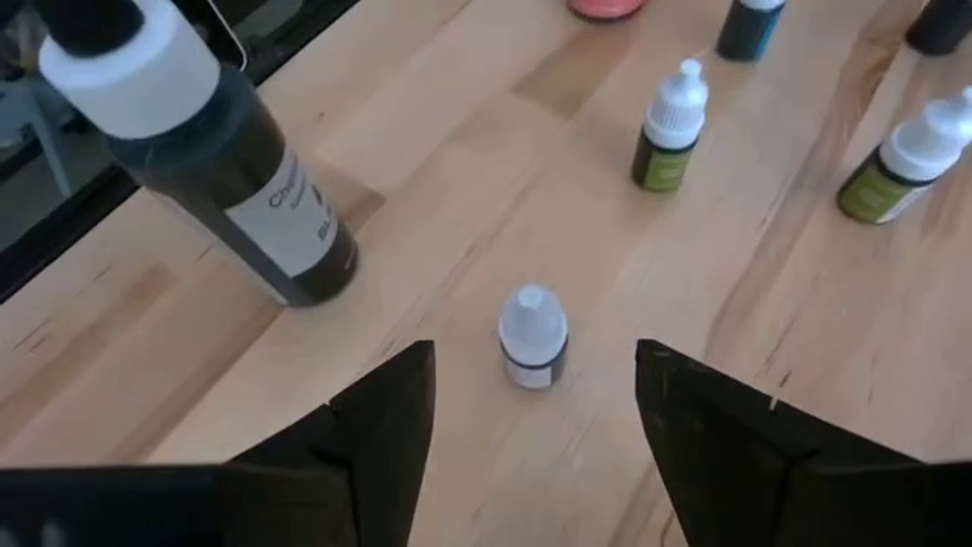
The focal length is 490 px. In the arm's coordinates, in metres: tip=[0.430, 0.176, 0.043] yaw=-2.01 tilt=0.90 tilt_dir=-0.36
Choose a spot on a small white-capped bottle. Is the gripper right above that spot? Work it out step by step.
Small white-capped bottle: at (532, 338)
Going straight down, the gripper lands at: (543, 412)
Gap right in the picture ≈ -0.002 m
Gap up in the picture ≈ 0.008 m
Picture right, in the arm's axes = (cos(yaw), sin(yaw)) = (cos(-2.01), sin(-2.01)) = (-0.425, -0.905)
Picture up, in the arm's axes = (-sin(yaw), cos(yaw)) = (0.905, -0.425)
Move = gap right * picture right + gap up * picture up = -0.002 * (-0.425, -0.905) + 0.008 * (0.905, -0.425) = (0.008, -0.002) m
New position = tip + move = (0.430, 0.176) + (0.008, -0.002) = (0.438, 0.174) m
Length of the move = sqrt(0.008^2 + (-0.002)^2) = 0.008 m
Lined up (within 0.02 m)? 0.008 < 0.02, so yes
